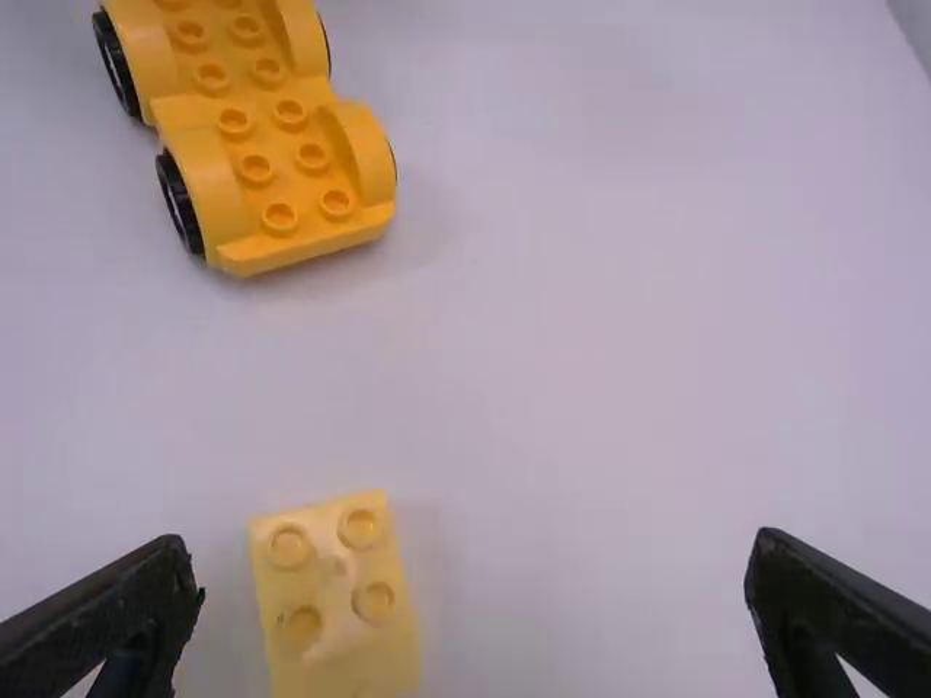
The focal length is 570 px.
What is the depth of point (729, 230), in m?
0.246
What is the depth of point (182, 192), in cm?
14.3
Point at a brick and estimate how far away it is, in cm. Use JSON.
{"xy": [342, 652], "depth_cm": 12.2}
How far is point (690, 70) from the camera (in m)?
0.280
